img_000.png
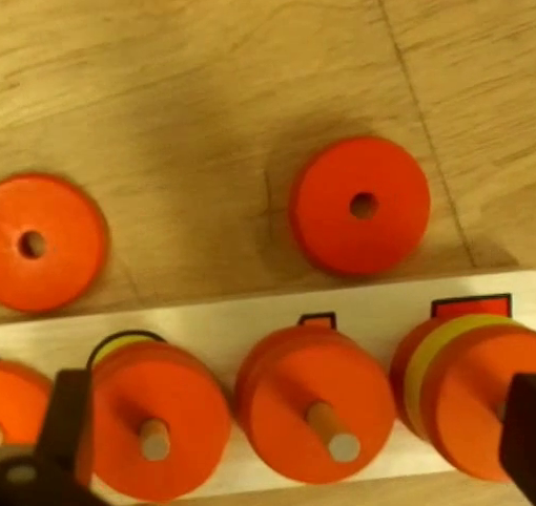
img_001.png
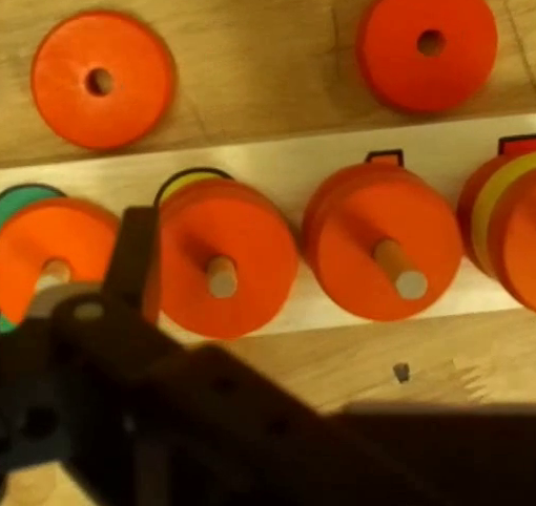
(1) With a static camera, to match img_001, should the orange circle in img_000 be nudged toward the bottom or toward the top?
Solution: Toward the top
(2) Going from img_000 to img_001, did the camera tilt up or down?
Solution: Down
